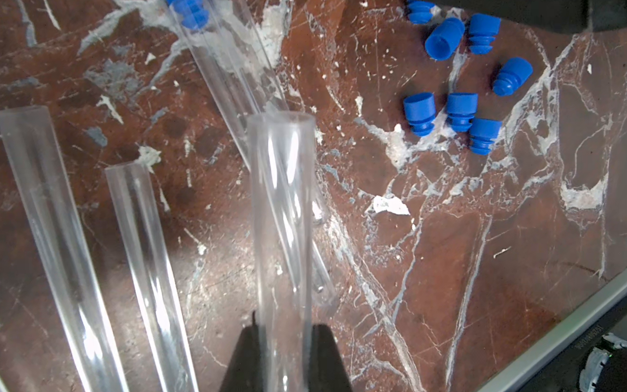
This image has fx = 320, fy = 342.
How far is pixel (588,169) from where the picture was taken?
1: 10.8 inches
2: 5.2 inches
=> 1
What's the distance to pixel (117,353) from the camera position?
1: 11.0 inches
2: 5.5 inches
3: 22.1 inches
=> 2
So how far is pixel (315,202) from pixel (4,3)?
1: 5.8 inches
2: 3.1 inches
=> 1
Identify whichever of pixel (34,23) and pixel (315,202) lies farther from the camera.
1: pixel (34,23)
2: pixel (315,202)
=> 2
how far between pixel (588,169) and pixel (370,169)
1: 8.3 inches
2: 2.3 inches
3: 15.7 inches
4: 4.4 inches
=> 1
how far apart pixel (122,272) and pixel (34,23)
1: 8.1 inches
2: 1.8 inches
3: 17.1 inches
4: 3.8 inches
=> 4
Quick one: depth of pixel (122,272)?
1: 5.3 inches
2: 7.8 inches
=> 1
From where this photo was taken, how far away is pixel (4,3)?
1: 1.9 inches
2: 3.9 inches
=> 2
